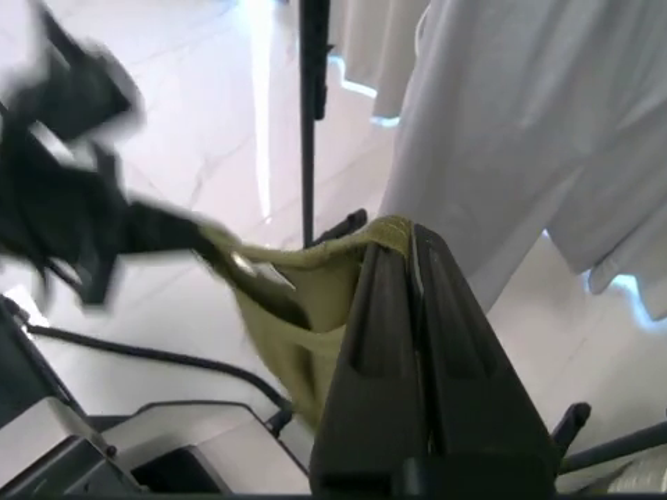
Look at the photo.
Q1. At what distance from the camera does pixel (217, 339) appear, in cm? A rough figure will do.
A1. 103 centimetres

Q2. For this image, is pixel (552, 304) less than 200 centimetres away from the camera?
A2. yes

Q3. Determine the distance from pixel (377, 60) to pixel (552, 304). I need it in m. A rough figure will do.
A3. 0.91 metres

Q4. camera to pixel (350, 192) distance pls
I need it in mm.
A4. 1304 millimetres

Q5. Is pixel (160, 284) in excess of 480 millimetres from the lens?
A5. yes

